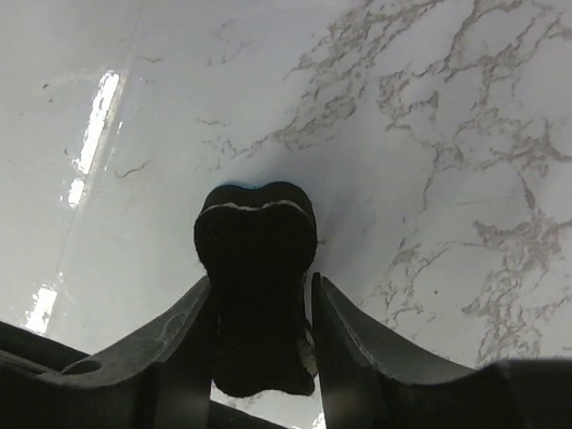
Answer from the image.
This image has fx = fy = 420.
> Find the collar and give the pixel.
I can't see the collar here.
